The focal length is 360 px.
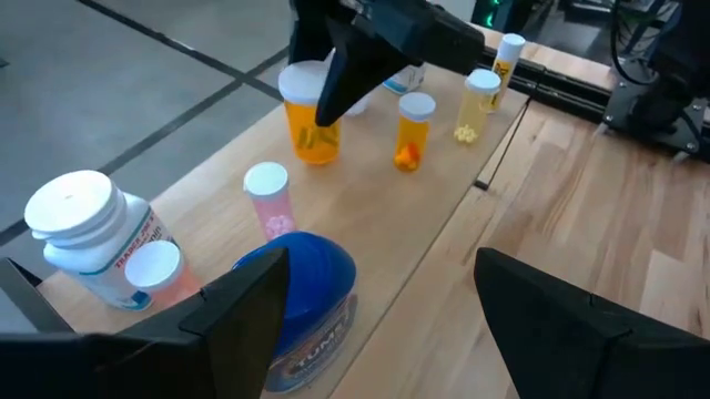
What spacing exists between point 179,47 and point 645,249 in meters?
2.668

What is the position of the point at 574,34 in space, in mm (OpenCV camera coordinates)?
(1321, -1021, 2166)

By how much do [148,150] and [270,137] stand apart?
66.88 inches

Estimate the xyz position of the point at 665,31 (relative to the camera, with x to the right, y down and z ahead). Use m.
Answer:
(0.413, -0.229, 0.478)

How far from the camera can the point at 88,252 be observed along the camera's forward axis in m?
0.180

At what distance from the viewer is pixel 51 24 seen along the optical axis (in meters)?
2.491

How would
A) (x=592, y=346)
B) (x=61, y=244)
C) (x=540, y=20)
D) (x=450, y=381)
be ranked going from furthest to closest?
(x=540, y=20) > (x=450, y=381) > (x=61, y=244) > (x=592, y=346)

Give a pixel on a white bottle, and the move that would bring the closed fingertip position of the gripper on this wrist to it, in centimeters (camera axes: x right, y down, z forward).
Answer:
(85, 232), offset (-14.3, -0.4, 6.5)

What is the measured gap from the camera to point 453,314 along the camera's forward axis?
378 millimetres

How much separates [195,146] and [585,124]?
65.22 inches

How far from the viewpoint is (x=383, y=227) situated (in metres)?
0.268

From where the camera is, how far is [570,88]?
603mm

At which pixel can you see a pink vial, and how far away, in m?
(270,198), 0.212 m

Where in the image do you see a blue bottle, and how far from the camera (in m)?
[300, 299], 0.140 m

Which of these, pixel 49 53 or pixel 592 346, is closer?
pixel 592 346

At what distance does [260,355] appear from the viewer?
8.1 centimetres

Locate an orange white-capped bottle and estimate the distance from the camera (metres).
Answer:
(311, 116), 0.261 metres

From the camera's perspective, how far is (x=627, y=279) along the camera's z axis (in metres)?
0.403

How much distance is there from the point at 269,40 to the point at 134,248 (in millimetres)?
2503

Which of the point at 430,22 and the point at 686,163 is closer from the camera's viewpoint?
the point at 430,22

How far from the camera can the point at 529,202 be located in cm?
47.2
